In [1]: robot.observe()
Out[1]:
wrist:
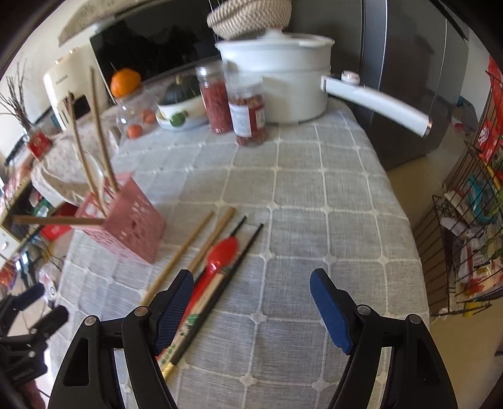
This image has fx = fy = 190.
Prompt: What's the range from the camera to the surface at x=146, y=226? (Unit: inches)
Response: 8.5 in

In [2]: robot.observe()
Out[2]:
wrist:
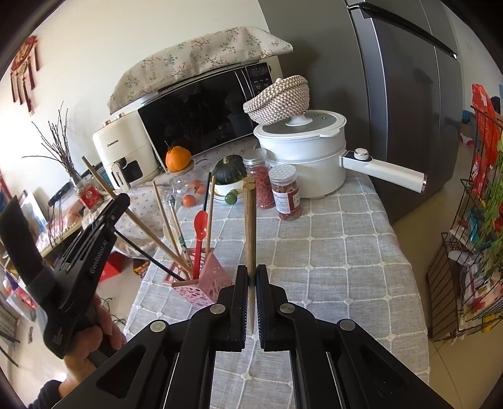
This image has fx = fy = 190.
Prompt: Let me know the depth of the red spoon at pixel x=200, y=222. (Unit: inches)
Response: 11.3 in

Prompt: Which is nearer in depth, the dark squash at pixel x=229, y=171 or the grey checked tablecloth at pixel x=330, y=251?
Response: the grey checked tablecloth

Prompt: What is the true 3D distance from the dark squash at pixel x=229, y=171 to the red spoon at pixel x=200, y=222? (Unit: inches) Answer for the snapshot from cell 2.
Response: 10.5 in

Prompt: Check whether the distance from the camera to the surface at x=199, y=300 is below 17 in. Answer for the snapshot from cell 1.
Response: yes

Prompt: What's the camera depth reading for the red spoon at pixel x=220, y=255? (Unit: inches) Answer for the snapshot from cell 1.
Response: 8.4 in

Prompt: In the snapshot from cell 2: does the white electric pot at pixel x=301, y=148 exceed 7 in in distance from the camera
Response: yes

